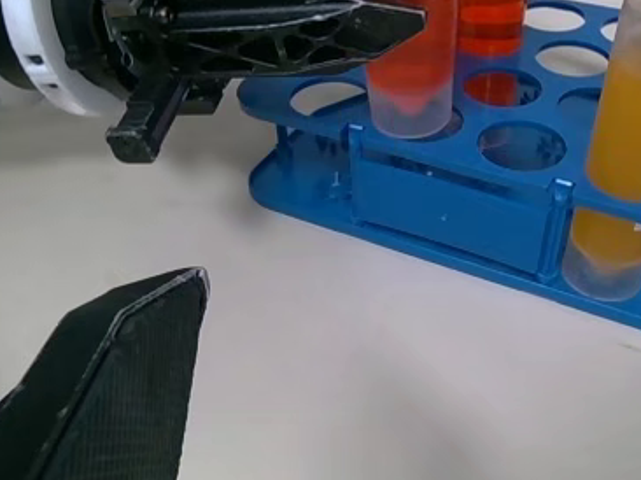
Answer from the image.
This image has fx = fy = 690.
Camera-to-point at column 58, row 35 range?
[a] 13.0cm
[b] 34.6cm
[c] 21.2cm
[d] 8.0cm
c
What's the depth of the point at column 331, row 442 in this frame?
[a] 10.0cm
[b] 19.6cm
b
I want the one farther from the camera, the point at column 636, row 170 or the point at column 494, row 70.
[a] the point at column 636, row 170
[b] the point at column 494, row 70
b
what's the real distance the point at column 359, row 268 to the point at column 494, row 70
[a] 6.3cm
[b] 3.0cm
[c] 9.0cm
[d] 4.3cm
c
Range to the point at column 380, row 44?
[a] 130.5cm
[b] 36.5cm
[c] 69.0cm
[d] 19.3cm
d
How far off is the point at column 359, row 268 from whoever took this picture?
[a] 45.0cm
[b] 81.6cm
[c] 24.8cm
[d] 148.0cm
c
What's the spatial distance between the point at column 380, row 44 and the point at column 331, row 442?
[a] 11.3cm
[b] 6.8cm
a
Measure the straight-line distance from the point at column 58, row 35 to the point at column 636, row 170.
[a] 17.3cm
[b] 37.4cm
a
